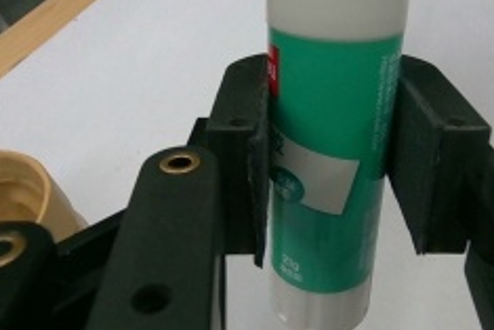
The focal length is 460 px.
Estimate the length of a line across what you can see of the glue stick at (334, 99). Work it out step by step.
True span ≈ 2.5 cm
Edges: (272, 99), (394, 99)
Span in pixels = 394 - 272 = 122 px
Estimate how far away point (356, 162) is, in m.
0.095
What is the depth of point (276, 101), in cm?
9.5
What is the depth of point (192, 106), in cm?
29.4
